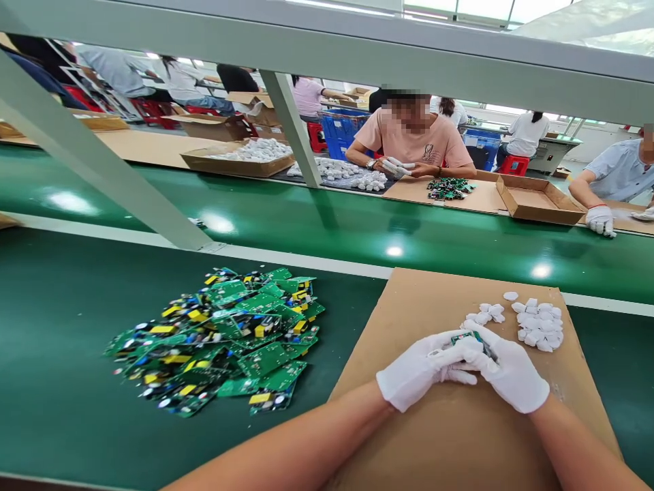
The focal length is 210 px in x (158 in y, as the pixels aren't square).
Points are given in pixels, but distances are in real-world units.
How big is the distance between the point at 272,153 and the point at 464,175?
840 mm

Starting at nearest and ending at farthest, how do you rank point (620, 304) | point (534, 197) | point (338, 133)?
point (620, 304)
point (534, 197)
point (338, 133)

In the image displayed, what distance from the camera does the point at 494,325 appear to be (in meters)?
0.293

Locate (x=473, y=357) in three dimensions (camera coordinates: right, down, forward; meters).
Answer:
(0.152, 0.177, 0.204)

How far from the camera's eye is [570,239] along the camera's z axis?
467 mm

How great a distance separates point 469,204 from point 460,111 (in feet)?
8.808

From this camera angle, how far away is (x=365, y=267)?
49.3 centimetres

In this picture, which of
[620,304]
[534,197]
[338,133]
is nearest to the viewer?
[620,304]

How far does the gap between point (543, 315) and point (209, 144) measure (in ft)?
4.628

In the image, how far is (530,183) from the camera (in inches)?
27.48

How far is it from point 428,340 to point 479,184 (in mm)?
912

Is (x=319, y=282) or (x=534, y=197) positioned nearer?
(x=319, y=282)

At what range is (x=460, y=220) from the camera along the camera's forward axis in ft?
2.189

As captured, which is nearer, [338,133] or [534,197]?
[534,197]

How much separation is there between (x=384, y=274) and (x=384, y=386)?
0.873ft

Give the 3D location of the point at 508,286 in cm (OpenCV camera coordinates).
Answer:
(34.5, 11.6, 33.6)

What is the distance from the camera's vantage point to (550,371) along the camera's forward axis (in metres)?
0.208

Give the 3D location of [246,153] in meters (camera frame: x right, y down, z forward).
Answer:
(-0.268, -0.474, 1.121)

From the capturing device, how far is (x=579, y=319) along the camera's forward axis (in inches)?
9.25

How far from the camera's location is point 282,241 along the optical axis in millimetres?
1411

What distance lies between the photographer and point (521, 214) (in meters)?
0.512

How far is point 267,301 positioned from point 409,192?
63.7 centimetres
